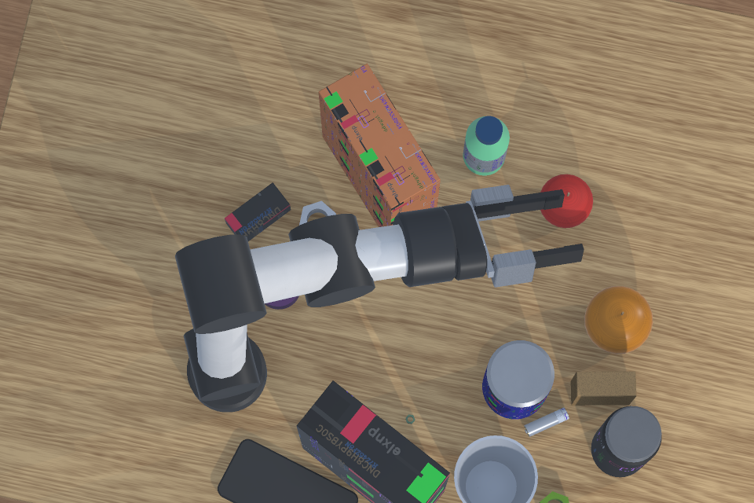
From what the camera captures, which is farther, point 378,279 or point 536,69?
point 536,69

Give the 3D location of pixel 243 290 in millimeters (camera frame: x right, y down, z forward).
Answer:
(-120, 35, 1980)

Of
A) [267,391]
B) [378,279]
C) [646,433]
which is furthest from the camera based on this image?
[267,391]

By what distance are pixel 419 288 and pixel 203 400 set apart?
0.965 feet

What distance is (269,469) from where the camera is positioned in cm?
247.3

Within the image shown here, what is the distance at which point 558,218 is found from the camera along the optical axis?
2494mm

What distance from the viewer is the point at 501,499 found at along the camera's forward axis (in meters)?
2.470

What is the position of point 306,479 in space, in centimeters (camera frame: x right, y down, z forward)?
(-7.9, 25.7, 247.0)

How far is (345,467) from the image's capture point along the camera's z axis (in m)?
2.305

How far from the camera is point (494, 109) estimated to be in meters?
2.566

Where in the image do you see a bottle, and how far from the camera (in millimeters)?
(485, 145), 2454 millimeters

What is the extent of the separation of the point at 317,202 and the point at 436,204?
0.481 feet

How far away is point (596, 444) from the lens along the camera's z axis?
242.0cm

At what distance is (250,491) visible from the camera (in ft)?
8.096

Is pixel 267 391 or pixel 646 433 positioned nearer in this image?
pixel 646 433

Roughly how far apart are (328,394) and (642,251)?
17.92 inches

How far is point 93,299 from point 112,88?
0.251m

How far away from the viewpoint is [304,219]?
8.263 ft
